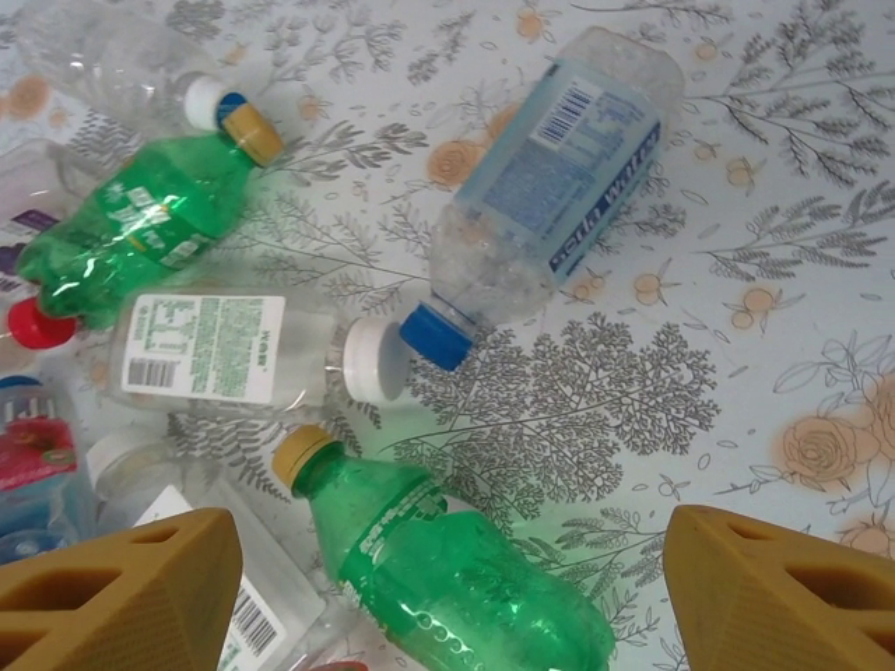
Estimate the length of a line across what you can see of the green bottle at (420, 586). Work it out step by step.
Real span ≈ 5.7 cm
Edge pixels: (385, 633), (478, 512)
Apparent span = sqrt((478 - 385)^2 + (633 - 512)^2) = 153 px
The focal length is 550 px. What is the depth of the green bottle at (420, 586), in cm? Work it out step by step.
Depth = focal length * real span / apparent span = 550 * 5.7 / 153 = 20.5 cm
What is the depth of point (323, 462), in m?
0.247
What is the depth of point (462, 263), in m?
0.237
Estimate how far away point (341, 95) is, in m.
0.331
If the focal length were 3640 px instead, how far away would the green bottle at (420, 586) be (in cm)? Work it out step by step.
Depth = focal length * real span / apparent span = 3640 * 5.7 / 153 = 135.6 cm
